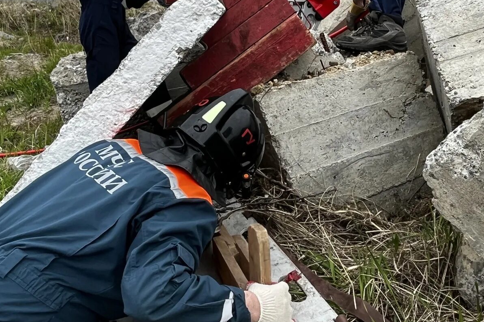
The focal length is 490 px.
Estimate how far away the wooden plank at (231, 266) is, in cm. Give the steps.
Opposite edges: (218, 236), (244, 290)
True size ≈ 24.8 cm
Apparent size = √((244 - 218)² + (290 - 236)²) = 60 px
Distance = focal length · true size / apparent size = 490 · 24.8 / 60 = 202.5 cm
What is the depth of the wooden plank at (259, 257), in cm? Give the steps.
Opposite edges: (257, 223), (260, 283)
True size ≈ 23.1 cm
Apparent size = √((260 - 257)² + (283 - 223)²) = 60 px
Distance = focal length · true size / apparent size = 490 · 23.1 / 60 = 188.7 cm
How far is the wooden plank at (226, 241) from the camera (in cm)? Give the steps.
Opposite edges: (217, 229), (235, 256)
True size ≈ 14.6 cm
Apparent size = √((235 - 217)² + (256 - 229)²) = 32 px
Distance = focal length · true size / apparent size = 490 · 14.6 / 32 = 223.6 cm
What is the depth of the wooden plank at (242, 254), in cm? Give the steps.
Opposite edges: (240, 234), (247, 278)
True size ≈ 18.7 cm
Apparent size = √((247 - 240)² + (278 - 234)²) = 45 px
Distance = focal length · true size / apparent size = 490 · 18.7 / 45 = 203.6 cm
